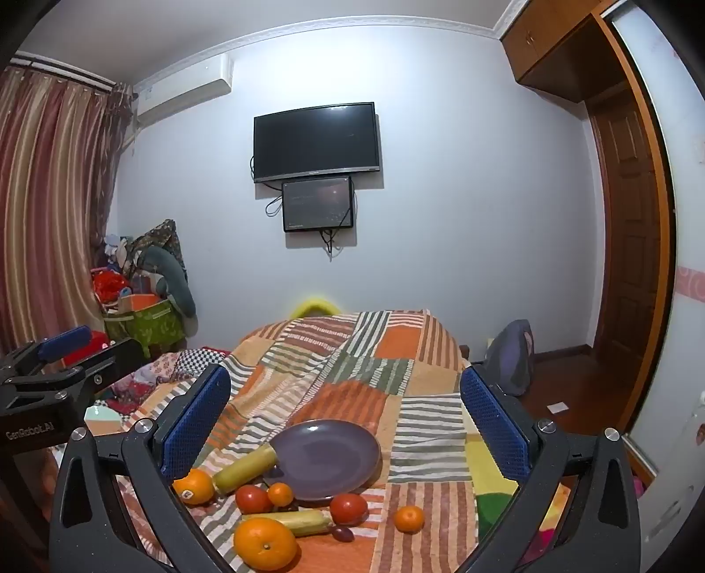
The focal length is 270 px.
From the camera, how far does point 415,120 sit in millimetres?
1348

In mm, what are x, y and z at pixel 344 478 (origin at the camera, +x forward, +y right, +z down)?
(331, 0, 274)

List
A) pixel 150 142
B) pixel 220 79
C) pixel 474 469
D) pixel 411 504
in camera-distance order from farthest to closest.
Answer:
1. pixel 150 142
2. pixel 220 79
3. pixel 474 469
4. pixel 411 504

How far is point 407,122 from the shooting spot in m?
1.356

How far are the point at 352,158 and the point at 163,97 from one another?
1.530 metres

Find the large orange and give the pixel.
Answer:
(264,543)

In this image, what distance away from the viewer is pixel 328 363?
68.0cm

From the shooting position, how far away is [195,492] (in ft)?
0.831

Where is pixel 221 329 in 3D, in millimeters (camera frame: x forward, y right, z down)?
(1713, -836, 255)

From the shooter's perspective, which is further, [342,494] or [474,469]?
[474,469]

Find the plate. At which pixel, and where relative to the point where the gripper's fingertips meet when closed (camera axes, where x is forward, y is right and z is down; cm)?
(328, 458), offset (25.6, -2.7, 23.6)

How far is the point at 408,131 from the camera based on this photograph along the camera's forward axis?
53.87 inches

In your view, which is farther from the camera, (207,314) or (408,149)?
(207,314)

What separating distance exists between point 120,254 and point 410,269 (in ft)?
6.384

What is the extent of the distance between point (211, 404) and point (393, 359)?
0.635 m

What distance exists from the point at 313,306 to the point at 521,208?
1449mm

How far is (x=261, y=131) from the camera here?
1.360m

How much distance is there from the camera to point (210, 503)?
0.868 feet

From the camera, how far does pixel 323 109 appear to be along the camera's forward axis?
1.314m
